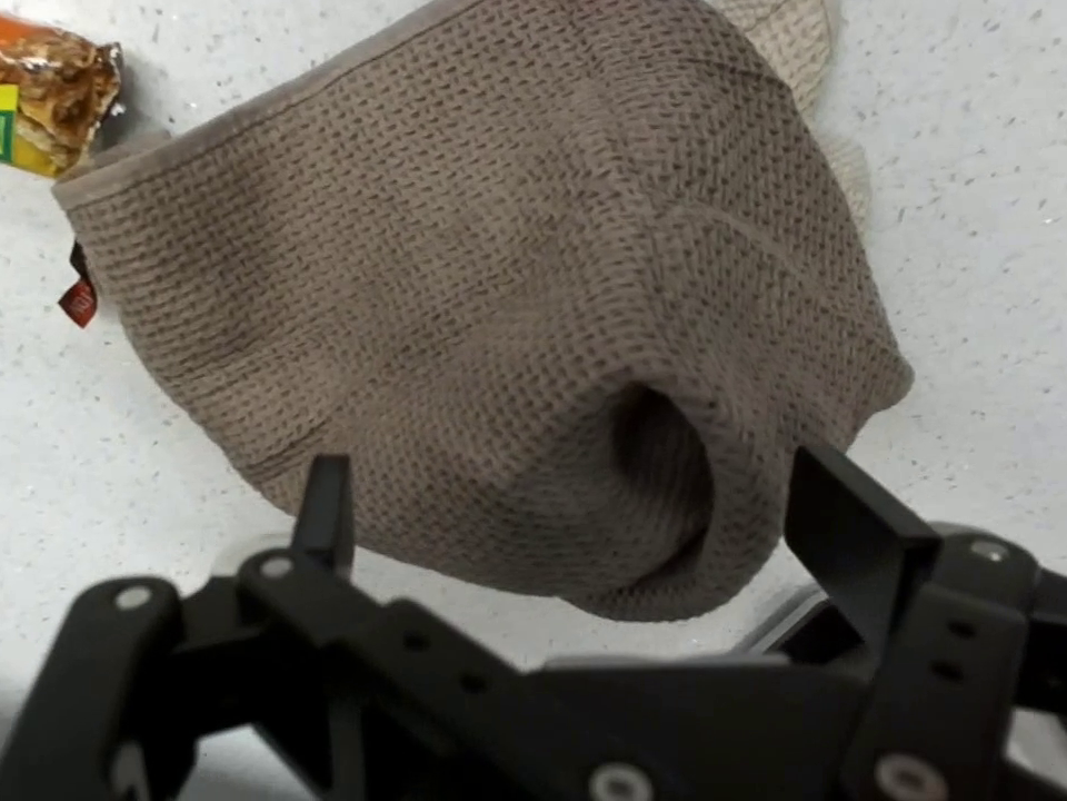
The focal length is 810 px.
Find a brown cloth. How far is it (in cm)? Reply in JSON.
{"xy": [482, 270], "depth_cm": 23.3}
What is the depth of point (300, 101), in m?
0.260
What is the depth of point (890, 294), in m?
0.308
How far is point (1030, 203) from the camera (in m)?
0.290
